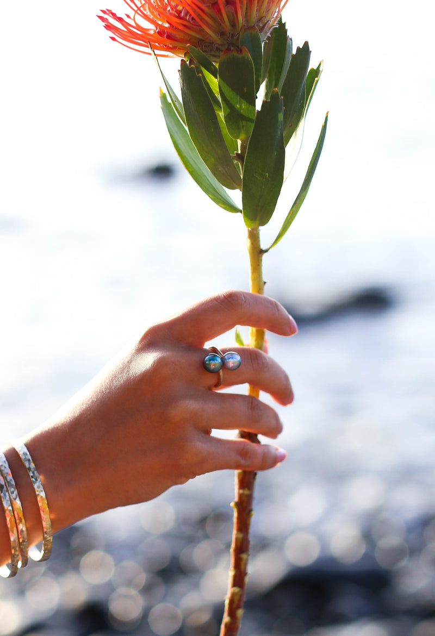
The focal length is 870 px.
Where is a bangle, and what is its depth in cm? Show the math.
Location: (40, 503)
Edge pixels: (18, 440), (48, 557)
Apparent span = √((48 − 18)² + (557 − 440)²) = 121 px
Real span ≈ 6.3 cm
Distance = focal length × real span ÷ apparent span = 870 × 6.3 ÷ 121 = 45.3 cm
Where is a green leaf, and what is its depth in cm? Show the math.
Location: (303, 187)
Edge pixels: (267, 251), (326, 114)
Apparent span = √((326 − 267)² + (251 − 114)²) = 149 px
Real span ≈ 7.9 cm
Distance = focal length × real span ÷ apparent span = 870 × 7.9 ÷ 149 = 46.1 cm
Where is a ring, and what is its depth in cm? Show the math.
Location: (220, 362)
Edge pixels: (203, 366), (241, 358)
Apparent span = √((241 − 203)² + (366 − 358)²) = 39 px
Real span ≈ 2.0 cm
Distance = focal length × real span ÷ apparent span = 870 × 2.0 ÷ 39 = 44.6 cm
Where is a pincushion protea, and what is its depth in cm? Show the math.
Location: (232, 142)
Edge pixels: (224, 0), (237, 632)
Apparent span = √((237 − 224)² + (632 − 0)²) = 632 px
Real span ≈ 32.8 cm
Distance = focal length × real span ÷ apparent span = 870 × 32.8 ÷ 632 = 45.2 cm
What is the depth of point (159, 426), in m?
0.462
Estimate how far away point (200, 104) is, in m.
0.449
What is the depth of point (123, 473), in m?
0.460
